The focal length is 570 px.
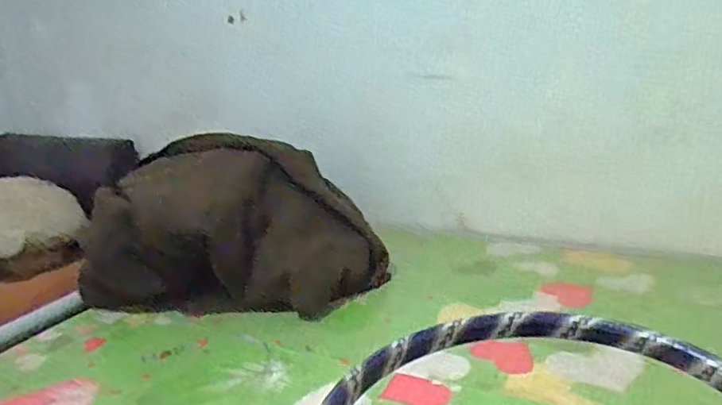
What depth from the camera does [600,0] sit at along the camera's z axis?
1.458m

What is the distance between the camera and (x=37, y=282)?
4.892ft

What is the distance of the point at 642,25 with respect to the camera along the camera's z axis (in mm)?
1448

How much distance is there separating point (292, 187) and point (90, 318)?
530 mm

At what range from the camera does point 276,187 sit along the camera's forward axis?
1.390 m

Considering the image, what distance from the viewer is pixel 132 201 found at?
3.926 ft

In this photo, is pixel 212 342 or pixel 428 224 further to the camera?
pixel 428 224

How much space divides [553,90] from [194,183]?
98.1cm

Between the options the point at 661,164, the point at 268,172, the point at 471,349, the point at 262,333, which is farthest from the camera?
the point at 661,164

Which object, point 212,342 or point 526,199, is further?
point 526,199

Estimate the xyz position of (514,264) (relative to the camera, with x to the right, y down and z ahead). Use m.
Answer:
(0.377, 0.154, 1.413)

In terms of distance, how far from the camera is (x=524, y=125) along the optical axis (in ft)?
5.324

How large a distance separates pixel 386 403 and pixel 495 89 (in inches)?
38.50

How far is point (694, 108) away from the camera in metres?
1.467

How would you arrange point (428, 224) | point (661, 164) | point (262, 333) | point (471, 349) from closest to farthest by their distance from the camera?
point (471, 349)
point (262, 333)
point (661, 164)
point (428, 224)

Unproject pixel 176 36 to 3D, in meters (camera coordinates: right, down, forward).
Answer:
(-0.454, -0.409, 1.415)

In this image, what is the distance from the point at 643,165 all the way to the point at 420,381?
96.1 centimetres

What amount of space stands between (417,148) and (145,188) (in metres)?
0.786

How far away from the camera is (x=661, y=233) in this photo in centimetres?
159.0

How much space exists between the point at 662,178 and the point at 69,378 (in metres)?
1.498

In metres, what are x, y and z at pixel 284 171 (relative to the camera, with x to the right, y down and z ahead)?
(-0.189, -0.077, 1.415)

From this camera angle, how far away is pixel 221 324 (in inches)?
47.78

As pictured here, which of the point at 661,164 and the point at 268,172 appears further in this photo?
the point at 661,164
